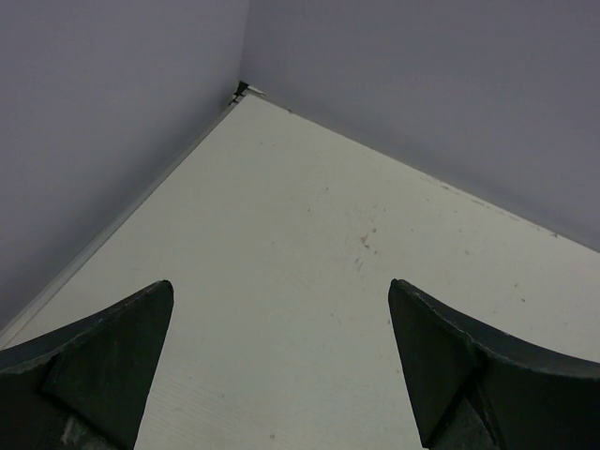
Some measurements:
Determine the distance from the spot at pixel <132, 335> to the spot at pixel <47, 303>. I need it in mm. Between the spot at pixel <132, 335> and the spot at pixel <47, 303>, the distance is 340 millimetres.
the depth at the spot at pixel <410, 337>, in mm? The camera is separated from the spot at pixel <410, 337> by 125 millimetres.
Could you work out the distance between the spot at pixel <41, 29> and the spot at pixel <410, 337>, in mm? The direct distance between the spot at pixel <41, 29> and the spot at pixel <410, 337> works out to 348 millimetres.
Need depth of the spot at pixel <132, 335> from the camera. I need it in mm. The spot at pixel <132, 335> has a depth from the camera of 111 millimetres.
